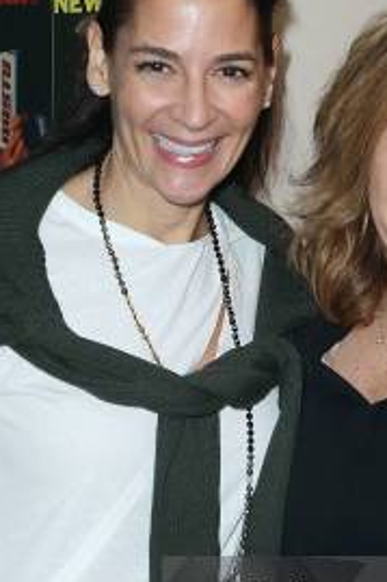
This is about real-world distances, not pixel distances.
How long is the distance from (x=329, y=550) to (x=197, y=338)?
0.28 m

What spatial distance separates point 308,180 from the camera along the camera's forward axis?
1.88 m

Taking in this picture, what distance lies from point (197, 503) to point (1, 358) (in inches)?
10.0

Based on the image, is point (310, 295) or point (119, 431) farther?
point (310, 295)

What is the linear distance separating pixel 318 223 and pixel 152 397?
43 cm

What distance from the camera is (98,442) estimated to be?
59.0 inches

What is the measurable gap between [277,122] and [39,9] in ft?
1.45

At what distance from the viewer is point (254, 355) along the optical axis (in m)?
1.63

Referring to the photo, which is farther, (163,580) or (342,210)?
(342,210)

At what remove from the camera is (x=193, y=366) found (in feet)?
5.27

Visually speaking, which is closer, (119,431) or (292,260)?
(119,431)

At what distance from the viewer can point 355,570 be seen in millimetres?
1612

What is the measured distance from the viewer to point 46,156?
1.65 m

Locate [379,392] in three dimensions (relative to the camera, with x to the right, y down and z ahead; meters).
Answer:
(0.21, 0.12, 1.67)

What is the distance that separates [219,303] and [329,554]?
0.31m

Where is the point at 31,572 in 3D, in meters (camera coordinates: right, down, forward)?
(-0.17, 0.29, 1.49)

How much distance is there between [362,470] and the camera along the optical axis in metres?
1.62

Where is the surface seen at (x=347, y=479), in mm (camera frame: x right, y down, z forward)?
(172, 211, 1624)

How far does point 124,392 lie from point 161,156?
27 centimetres

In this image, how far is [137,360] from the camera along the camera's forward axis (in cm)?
150

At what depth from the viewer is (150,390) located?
4.90 ft
